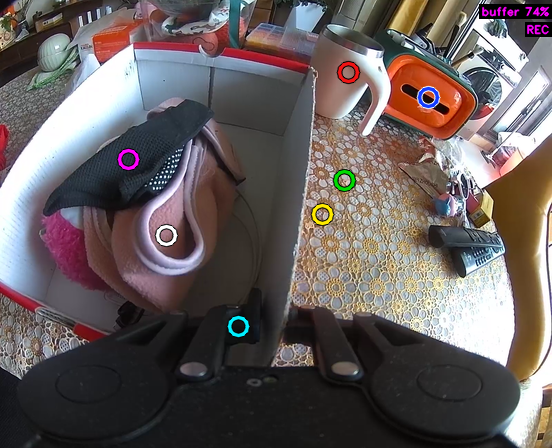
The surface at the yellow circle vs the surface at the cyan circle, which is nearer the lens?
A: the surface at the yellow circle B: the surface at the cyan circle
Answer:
B
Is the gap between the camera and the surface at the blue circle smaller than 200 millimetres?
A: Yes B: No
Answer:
B
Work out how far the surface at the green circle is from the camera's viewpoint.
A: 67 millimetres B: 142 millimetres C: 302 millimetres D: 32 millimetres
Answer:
C
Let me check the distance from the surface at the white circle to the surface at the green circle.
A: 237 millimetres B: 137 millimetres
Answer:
A
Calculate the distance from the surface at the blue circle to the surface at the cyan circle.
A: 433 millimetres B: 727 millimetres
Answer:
A
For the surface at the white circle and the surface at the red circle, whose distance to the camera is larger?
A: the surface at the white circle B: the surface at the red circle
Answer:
B
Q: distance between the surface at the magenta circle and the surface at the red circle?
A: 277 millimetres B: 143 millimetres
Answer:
A
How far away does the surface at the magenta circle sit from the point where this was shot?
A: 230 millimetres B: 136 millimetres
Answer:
B
